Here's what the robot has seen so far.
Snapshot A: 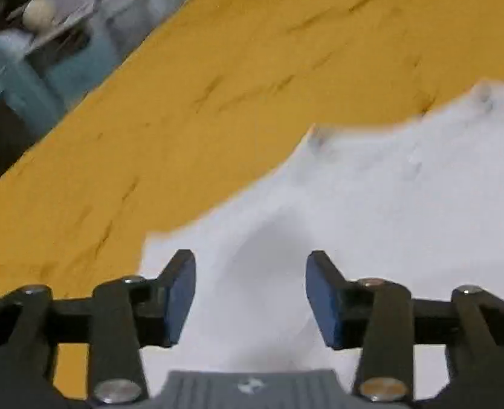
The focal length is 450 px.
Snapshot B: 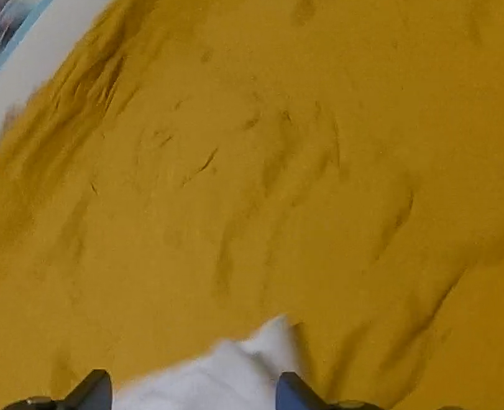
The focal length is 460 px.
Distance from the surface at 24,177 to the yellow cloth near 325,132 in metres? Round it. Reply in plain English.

Roughly 1.28 meters.

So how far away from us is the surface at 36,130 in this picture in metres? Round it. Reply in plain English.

Somewhere near 1.42 meters.

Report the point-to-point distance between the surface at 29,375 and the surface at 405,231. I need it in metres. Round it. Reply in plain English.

They're about 0.54 meters apart.

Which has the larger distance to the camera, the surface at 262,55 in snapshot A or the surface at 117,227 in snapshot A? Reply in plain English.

I think the surface at 262,55 in snapshot A.

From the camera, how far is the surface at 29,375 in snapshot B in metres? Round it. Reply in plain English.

I'd say 0.55 meters.

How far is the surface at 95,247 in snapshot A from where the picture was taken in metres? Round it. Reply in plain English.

Approximately 0.47 meters.

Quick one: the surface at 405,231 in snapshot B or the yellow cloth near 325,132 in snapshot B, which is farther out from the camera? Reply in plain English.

Probably the yellow cloth near 325,132 in snapshot B.

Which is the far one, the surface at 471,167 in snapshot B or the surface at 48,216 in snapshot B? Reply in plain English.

That's the surface at 48,216 in snapshot B.

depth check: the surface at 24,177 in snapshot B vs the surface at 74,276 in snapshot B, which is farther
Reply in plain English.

The surface at 24,177 in snapshot B lies farther out.

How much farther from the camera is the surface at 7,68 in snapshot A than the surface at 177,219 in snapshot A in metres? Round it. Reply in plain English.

Looks like 0.75 meters.

